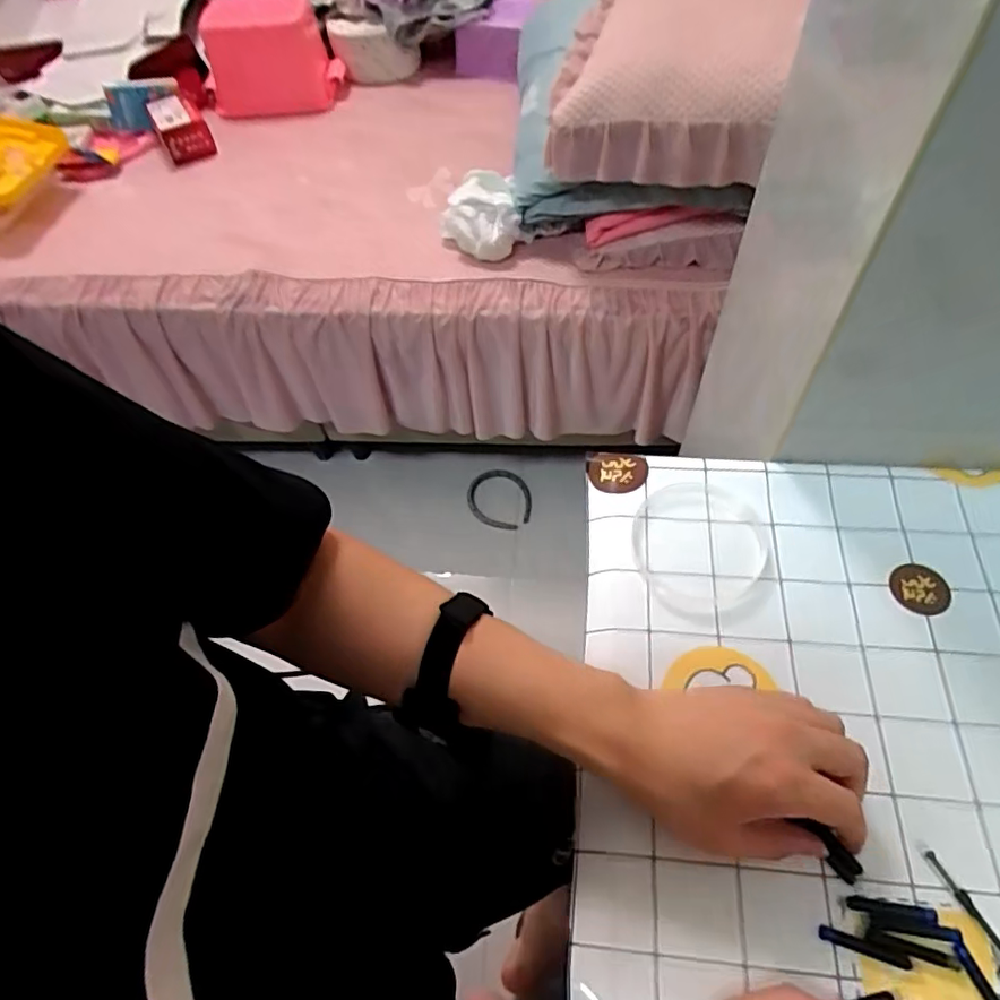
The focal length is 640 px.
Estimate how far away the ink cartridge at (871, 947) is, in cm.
35.5
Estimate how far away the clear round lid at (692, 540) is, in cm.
49.6
